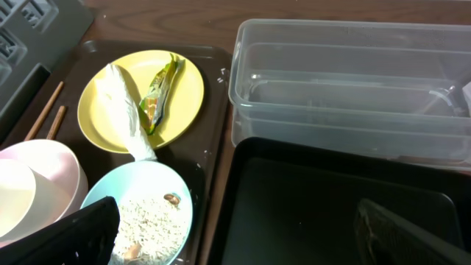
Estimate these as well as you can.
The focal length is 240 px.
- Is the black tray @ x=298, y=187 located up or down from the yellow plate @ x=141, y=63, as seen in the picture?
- down
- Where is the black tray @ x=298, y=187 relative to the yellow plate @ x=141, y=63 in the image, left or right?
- right
